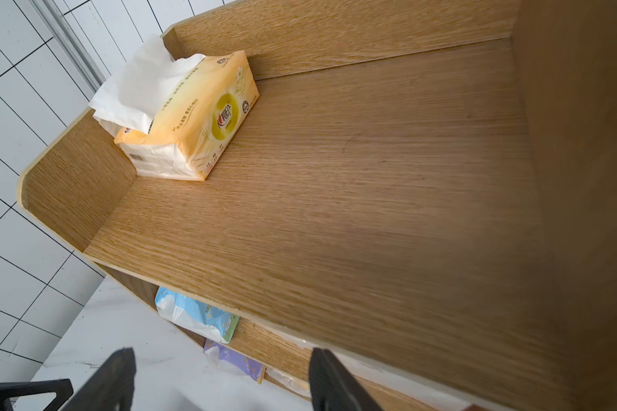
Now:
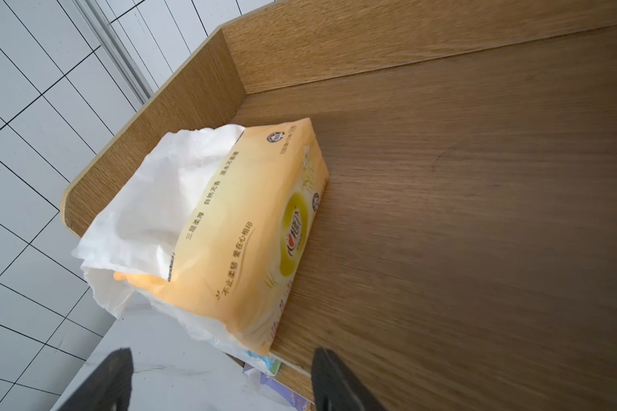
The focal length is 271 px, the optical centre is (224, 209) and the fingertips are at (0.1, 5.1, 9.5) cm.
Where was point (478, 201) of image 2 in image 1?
[371, 173]
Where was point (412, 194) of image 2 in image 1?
[327, 170]
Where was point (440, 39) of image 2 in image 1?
[354, 48]
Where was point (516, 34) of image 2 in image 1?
[406, 47]
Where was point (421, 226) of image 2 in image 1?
[331, 194]
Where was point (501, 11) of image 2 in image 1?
[394, 27]
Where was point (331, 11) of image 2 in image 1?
[268, 18]
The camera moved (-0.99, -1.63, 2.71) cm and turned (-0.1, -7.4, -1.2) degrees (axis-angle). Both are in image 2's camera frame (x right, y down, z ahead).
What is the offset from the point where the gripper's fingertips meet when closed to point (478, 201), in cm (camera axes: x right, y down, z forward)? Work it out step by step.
Same point in image 1: (371, 173)
Lens distortion: small
Corrected for the turn = (371, 173) rotated by (0.1, 7.4, 1.2) degrees = (421, 173)
Disparity in x = 421 - 478 = -57 px
Pixels from centre = 421 - 224 = 197 px
Depth = (focal length * move right - pixels from centre * move ahead) / disparity = (271 * (-0.99) - 197 * 2.71) / (-57) = (-268.29 - 533.87) / (-57) = -802.16 / (-57) = 14.1 cm
Right of the camera = (x - centre x) * depth / focal length = (478 - 224) * 14.1 / 271 = 13.2 cm
Down from the camera = (y - centre y) * depth / focal length = (201 - 209) * 14.1 / 271 = -0.4 cm
Offset = (right, down, depth) - fingertips = (13.2, -0.4, 14.1) - (0.1, 5.1, 9.5) = (13.1, -5.5, 4.6) cm
Between the fingers? no
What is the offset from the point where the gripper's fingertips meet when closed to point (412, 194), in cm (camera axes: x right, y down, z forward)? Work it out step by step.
Same point in image 1: (327, 170)
Lens distortion: small
Corrected for the turn = (327, 170) rotated by (0.1, 7.4, 1.2) degrees = (370, 170)
Disparity in x = 370 - 412 = -42 px
Pixels from centre = 370 - 224 = 146 px
Depth = (focal length * move right - pixels from centre * move ahead) / disparity = (271 * (-0.99) - 146 * 2.71) / (-42) = (-268.29 - 395.66) / (-42) = -663.95 / (-42) = 15.8 cm
Right of the camera = (x - centre x) * depth / focal length = (412 - 224) * 15.8 / 271 = 11.0 cm
Down from the camera = (y - centre y) * depth / focal length = (194 - 209) * 15.8 / 271 = -0.9 cm
Offset = (right, down, depth) - fingertips = (11.0, -0.9, 15.8) - (0.1, 5.1, 9.5) = (10.9, -6.0, 6.3) cm
Between the fingers? no
